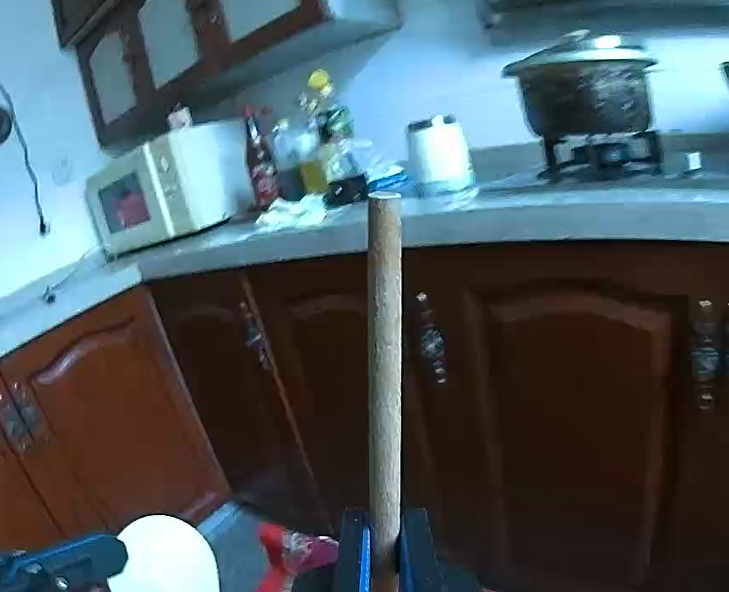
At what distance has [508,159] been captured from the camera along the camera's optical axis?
3.705 ft

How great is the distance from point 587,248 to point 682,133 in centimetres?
57.4

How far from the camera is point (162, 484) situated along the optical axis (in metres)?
1.224

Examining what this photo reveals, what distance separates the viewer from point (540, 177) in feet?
2.572

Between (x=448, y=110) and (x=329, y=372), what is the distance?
705mm

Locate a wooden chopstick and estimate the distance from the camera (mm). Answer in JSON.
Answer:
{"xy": [384, 370], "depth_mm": 112}

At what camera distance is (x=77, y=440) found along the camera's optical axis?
1.047 m

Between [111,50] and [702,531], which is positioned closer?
[702,531]

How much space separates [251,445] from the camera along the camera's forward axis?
1.203 meters

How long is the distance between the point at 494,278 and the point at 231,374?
26.57 inches

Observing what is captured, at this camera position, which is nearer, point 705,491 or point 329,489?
point 705,491

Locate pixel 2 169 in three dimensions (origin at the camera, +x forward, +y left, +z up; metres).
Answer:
(1.344, 1.139, 0.464)

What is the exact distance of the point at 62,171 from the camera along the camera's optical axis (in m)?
1.517

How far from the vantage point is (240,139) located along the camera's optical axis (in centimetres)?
143.6

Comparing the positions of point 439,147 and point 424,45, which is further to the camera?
point 424,45

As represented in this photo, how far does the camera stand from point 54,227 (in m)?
1.490

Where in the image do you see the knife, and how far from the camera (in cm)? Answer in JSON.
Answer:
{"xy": [170, 584], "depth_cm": 20.4}

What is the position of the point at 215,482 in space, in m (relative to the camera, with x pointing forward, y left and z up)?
(1.354, 0.422, -0.512)

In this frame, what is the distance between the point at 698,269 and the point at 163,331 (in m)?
1.155
